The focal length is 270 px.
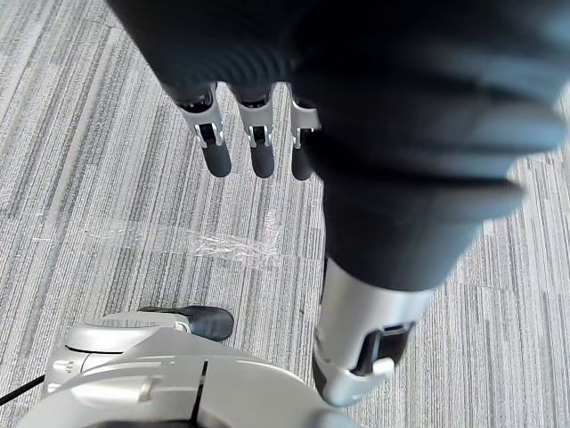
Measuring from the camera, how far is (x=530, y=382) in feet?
2.396

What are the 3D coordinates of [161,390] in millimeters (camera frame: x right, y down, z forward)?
(-75, 97, 154)

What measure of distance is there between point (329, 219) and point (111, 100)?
72.4cm

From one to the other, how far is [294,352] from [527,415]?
0.682 m

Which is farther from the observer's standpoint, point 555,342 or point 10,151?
point 555,342

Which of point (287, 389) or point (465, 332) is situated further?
point (465, 332)

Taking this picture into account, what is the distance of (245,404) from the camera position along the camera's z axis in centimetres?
14.6

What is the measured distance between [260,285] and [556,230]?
986 millimetres

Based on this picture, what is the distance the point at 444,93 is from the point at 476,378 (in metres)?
0.874

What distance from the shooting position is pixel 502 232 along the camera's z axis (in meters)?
0.810

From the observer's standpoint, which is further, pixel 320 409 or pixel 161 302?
pixel 161 302

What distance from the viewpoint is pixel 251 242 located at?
1.972ft

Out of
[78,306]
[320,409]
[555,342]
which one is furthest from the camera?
[555,342]

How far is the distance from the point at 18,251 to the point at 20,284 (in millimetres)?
64

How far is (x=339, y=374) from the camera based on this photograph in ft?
0.424

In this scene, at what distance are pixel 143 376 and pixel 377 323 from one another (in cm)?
15.7

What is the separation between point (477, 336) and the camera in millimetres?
704

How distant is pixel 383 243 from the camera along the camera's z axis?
0.063 m

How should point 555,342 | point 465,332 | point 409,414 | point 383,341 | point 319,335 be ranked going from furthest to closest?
1. point 555,342
2. point 465,332
3. point 409,414
4. point 319,335
5. point 383,341

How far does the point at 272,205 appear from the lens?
634mm

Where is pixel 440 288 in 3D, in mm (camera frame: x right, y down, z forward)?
(380, 172, 699)

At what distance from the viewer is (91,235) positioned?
0.531 meters

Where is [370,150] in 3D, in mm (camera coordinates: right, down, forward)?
(15, -14, 52)
